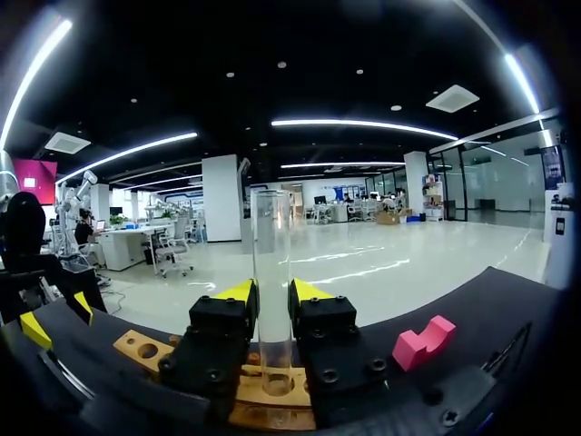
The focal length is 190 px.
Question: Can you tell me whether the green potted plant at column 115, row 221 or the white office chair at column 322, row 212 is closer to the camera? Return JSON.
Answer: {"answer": "green potted plant"}

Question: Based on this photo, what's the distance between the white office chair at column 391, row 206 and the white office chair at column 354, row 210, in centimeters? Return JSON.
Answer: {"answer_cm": 130.0}

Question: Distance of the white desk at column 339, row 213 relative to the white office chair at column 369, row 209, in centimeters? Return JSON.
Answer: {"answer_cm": 100.4}

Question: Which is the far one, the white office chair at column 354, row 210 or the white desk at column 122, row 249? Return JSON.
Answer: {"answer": "white office chair"}

